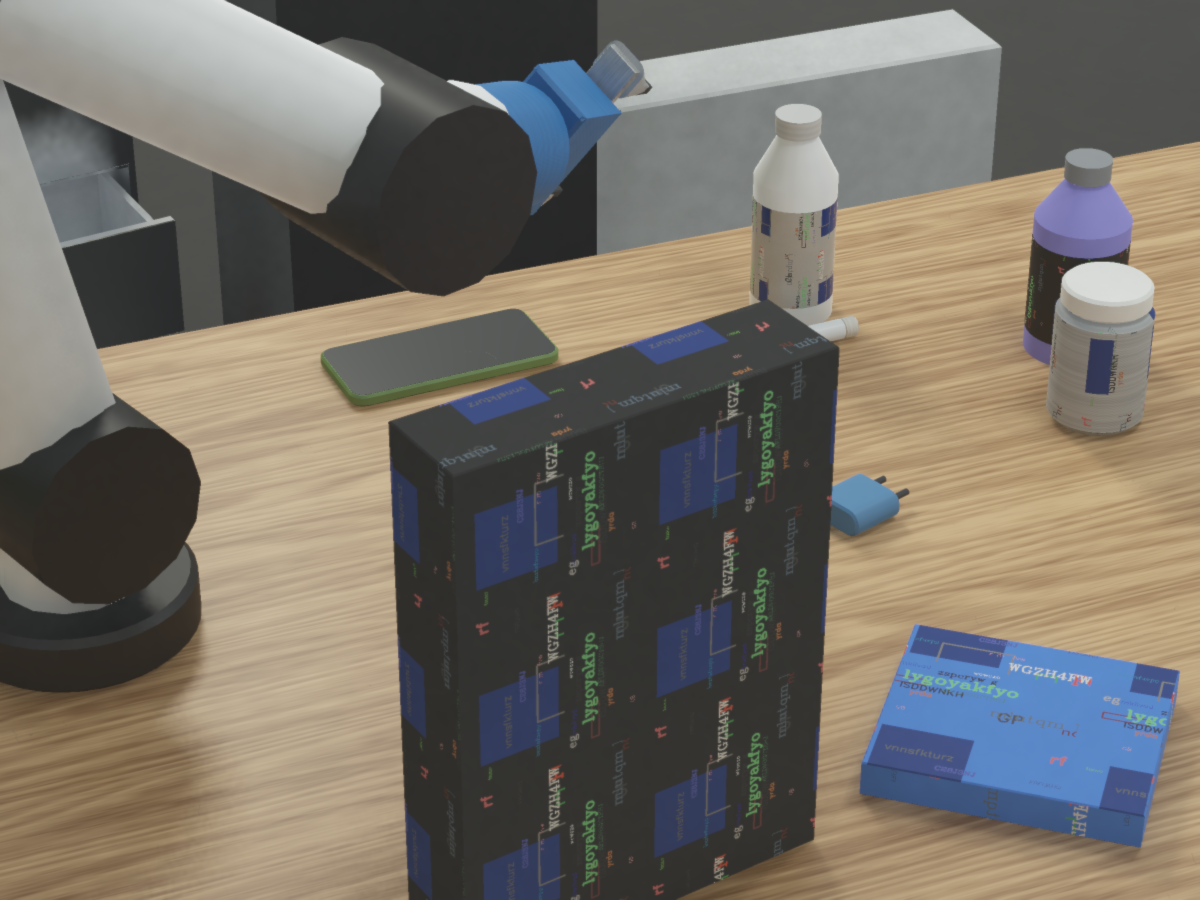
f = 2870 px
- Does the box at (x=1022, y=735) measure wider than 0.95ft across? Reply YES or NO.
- NO
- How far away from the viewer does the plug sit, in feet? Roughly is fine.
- 6ft
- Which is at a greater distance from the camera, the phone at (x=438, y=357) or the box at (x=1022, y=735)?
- the phone
